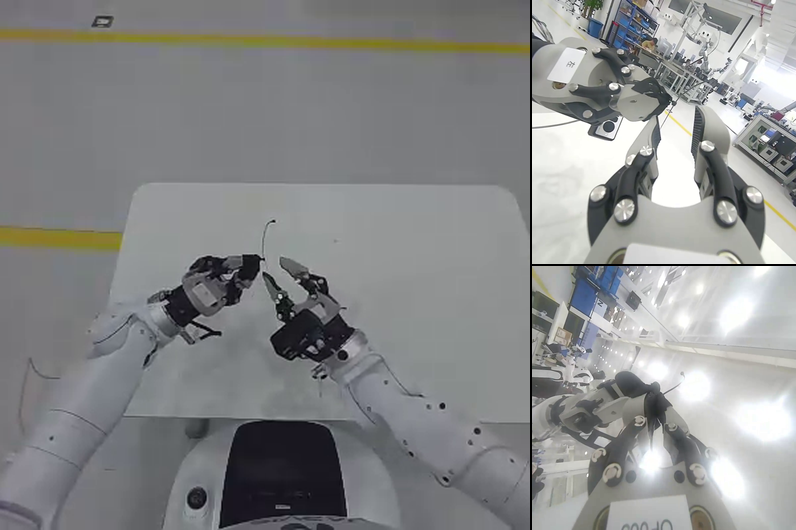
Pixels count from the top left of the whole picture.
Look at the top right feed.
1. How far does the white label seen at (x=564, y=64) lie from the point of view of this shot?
approx. 12.5 cm
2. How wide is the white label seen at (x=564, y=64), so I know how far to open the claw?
approx. 1.9 cm
